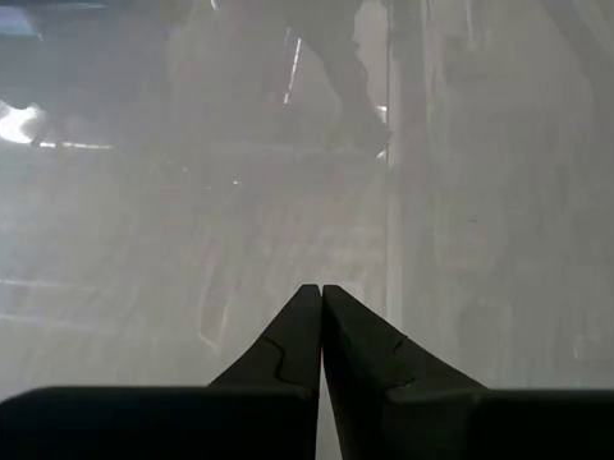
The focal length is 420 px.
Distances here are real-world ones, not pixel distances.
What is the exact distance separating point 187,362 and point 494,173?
0.159 meters

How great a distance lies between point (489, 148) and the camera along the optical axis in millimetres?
204

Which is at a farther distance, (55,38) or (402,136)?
(55,38)

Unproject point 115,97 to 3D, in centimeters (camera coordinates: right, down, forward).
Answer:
(-11.7, -8.1, 24.7)

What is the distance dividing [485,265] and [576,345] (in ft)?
0.135

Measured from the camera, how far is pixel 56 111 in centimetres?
24.4

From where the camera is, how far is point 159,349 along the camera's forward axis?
16.0 centimetres

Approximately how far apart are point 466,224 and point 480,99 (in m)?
0.081

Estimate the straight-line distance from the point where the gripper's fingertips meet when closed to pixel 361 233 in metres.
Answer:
0.078

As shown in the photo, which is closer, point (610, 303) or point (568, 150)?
point (610, 303)

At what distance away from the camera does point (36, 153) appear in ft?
0.742

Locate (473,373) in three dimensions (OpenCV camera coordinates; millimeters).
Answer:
(59, 51, 149)

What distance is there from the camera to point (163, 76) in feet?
0.835

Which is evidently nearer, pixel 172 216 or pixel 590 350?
pixel 590 350

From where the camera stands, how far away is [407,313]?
16.2cm

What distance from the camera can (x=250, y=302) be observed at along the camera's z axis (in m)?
0.169

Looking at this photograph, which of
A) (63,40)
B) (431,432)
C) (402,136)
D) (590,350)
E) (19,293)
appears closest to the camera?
(431,432)

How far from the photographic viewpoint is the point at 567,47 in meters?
0.240

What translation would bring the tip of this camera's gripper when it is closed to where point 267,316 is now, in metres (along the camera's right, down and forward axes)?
(-0.020, 0.014, 0.055)

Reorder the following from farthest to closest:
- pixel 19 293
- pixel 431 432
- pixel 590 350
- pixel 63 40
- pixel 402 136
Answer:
1. pixel 63 40
2. pixel 402 136
3. pixel 19 293
4. pixel 590 350
5. pixel 431 432

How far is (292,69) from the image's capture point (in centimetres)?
24.8

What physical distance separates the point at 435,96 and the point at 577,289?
119 mm

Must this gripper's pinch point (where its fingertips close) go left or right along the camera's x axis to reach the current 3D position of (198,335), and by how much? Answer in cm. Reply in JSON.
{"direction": "left", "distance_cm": 4.8}

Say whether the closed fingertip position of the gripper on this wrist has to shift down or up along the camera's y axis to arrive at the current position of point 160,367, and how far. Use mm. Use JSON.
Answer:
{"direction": "down", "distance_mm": 33}

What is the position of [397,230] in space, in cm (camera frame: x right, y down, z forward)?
(3.9, 0.0, 18.3)

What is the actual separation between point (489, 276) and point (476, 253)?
0.036 feet

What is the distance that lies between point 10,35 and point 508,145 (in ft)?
1.142
